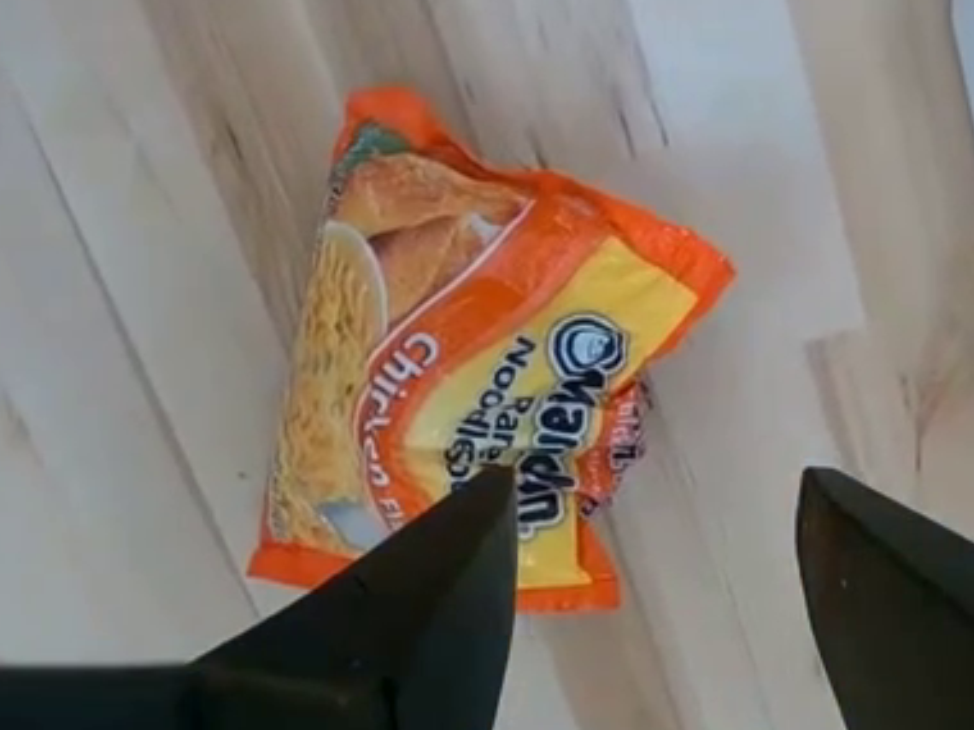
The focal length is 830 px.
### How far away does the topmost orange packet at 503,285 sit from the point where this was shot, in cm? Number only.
21.2

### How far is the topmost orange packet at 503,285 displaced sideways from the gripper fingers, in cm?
3.1 left

